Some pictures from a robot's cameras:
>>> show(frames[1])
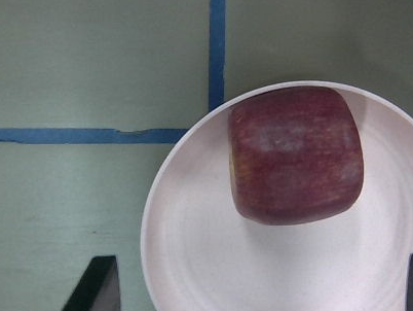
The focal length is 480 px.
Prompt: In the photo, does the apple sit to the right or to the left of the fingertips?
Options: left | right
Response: right

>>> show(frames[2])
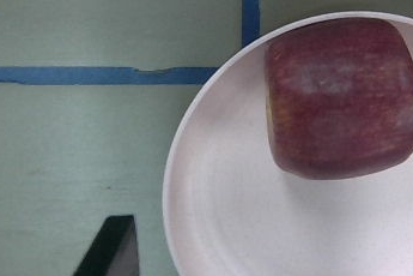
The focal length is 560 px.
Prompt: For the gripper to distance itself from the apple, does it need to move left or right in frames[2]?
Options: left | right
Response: left

